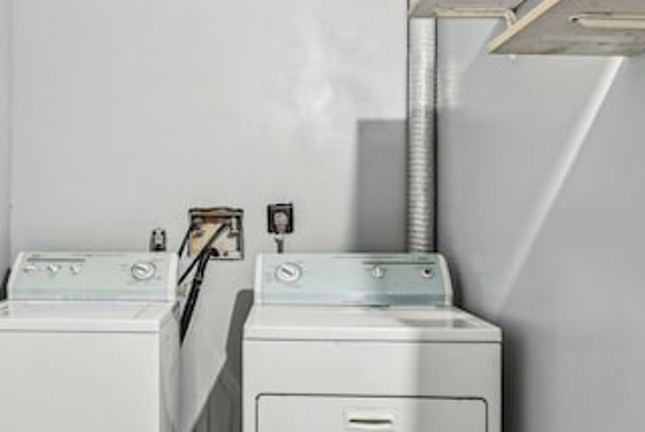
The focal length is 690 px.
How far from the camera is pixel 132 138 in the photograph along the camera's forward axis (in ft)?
8.79

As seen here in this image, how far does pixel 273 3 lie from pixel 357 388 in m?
1.59

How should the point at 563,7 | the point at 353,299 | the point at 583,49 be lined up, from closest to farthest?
the point at 563,7 < the point at 583,49 < the point at 353,299

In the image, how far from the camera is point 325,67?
278 cm

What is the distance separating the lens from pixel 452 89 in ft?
8.44

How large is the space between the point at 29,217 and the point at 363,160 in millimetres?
1342

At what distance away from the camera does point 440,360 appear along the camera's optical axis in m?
1.91

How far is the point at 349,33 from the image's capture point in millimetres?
2790

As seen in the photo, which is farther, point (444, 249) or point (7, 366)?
point (444, 249)

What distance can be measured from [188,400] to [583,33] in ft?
6.51

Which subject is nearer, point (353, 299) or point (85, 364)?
point (85, 364)

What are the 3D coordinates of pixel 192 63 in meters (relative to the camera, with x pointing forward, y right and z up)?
(2.71, -0.52, 0.60)

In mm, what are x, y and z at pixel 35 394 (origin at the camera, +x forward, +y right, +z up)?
(1911, -834, -519)

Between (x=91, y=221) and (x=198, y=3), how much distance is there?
0.96 meters

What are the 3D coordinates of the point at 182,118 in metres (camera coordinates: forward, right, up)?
(2.70, -0.56, 0.38)

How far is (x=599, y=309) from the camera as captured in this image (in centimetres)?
156

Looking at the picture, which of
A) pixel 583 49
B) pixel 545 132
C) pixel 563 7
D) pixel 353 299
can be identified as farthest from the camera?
pixel 353 299

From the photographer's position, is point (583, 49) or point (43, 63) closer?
point (583, 49)

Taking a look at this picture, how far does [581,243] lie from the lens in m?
1.64

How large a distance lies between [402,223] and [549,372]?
111 centimetres

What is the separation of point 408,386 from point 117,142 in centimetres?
149

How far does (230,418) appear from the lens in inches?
107

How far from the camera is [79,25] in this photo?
2.67 m
